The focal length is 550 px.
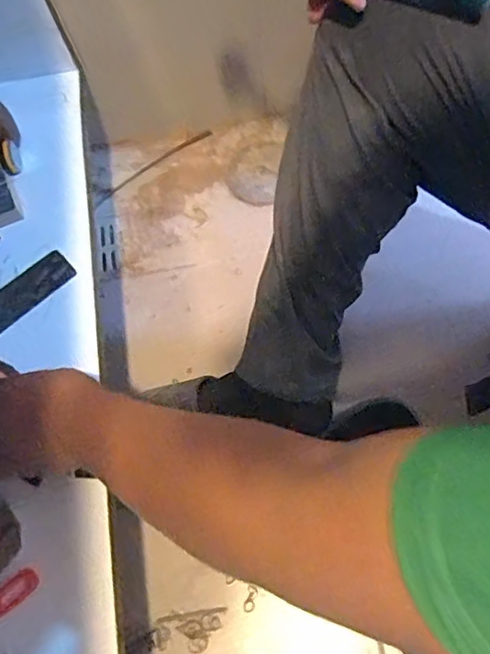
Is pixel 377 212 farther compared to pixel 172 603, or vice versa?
pixel 172 603

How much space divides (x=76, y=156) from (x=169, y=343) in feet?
0.839

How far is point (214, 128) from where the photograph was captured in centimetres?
85.6

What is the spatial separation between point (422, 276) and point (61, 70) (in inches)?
21.57

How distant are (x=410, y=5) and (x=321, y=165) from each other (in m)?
0.156

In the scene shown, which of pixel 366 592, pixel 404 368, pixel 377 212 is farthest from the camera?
pixel 404 368

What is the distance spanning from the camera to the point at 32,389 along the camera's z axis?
47.7cm

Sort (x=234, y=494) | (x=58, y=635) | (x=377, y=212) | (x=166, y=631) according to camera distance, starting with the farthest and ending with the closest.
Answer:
1. (x=166, y=631)
2. (x=377, y=212)
3. (x=58, y=635)
4. (x=234, y=494)

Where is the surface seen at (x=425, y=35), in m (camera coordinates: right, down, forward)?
(0.154, -0.246, 0.452)

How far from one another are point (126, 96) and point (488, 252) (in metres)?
0.554

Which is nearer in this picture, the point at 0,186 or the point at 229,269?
the point at 0,186

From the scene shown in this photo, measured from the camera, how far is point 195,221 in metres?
0.814

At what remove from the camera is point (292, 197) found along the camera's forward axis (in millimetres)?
573

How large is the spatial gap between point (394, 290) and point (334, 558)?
23.05 inches

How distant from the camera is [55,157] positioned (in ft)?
2.190

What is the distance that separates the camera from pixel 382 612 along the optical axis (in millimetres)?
206

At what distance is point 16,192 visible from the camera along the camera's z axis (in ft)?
2.115

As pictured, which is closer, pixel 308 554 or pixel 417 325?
pixel 308 554

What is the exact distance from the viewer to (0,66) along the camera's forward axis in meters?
0.689

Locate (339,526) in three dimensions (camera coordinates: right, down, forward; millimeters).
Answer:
(37, 76, 210)

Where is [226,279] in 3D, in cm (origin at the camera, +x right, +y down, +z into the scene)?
(-2.3, -6.7, 77.8)

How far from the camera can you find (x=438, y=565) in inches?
7.19

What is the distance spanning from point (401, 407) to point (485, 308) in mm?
223
